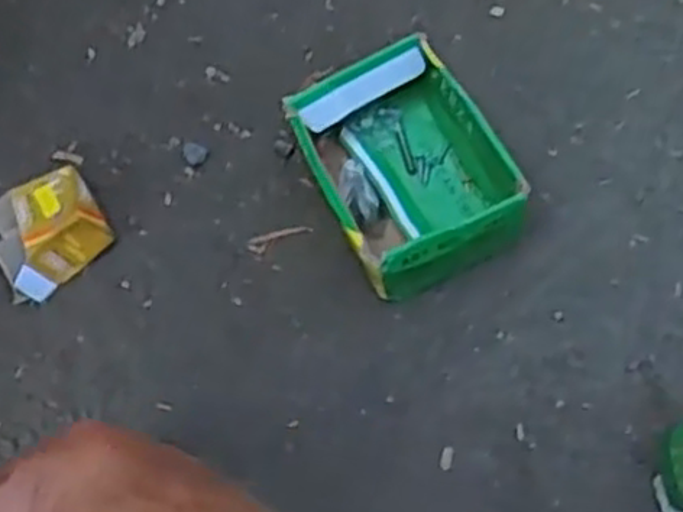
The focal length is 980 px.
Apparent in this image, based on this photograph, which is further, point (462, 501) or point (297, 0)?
point (297, 0)

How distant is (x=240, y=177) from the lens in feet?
2.148

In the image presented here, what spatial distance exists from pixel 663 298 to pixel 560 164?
0.354 ft

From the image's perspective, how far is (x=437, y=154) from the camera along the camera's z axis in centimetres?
63.1

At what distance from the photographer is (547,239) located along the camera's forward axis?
0.615 m

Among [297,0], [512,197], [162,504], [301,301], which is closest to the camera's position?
[162,504]

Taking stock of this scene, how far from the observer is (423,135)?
0.634 metres

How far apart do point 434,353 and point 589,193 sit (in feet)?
0.473

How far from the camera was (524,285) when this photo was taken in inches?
23.82

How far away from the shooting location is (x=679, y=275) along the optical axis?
1.958 feet

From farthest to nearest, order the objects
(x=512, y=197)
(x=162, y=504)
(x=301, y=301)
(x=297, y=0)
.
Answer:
1. (x=297, y=0)
2. (x=301, y=301)
3. (x=512, y=197)
4. (x=162, y=504)

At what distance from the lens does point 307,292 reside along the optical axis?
621 mm

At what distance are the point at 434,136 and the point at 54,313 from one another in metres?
0.274

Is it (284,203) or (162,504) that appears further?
(284,203)

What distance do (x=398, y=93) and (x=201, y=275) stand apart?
0.573 ft

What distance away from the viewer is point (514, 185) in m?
0.565

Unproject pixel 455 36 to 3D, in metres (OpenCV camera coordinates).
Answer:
(0.078, -0.150, 0.670)

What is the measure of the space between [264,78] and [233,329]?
178 mm

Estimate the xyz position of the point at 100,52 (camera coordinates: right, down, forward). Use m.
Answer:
(-0.172, -0.145, 0.701)

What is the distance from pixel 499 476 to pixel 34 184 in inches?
13.74

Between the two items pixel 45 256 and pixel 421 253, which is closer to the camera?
pixel 421 253

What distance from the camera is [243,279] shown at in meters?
0.630

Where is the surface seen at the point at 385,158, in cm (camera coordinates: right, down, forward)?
(2.9, -6.4, 63.7)
